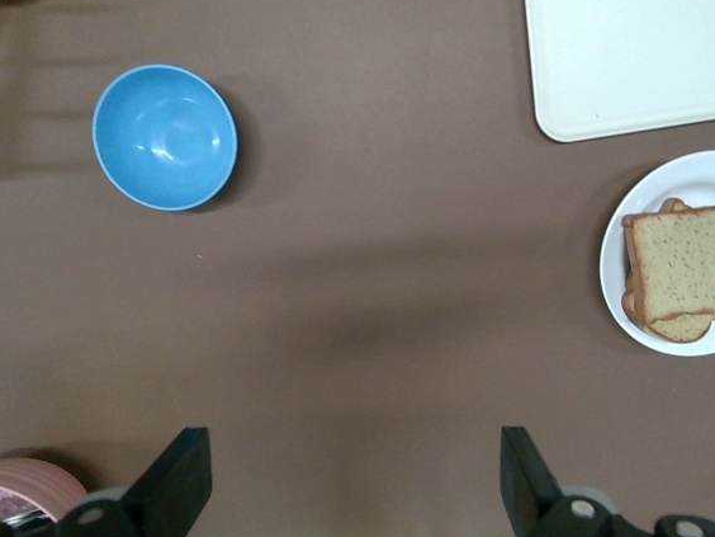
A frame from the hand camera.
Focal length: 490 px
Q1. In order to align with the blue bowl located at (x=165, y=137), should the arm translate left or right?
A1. left

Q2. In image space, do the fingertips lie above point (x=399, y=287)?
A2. no

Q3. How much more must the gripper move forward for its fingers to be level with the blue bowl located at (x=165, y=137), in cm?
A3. 35

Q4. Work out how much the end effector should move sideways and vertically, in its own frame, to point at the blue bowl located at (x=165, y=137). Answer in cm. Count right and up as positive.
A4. [-22, 15]

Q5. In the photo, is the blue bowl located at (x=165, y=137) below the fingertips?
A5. no

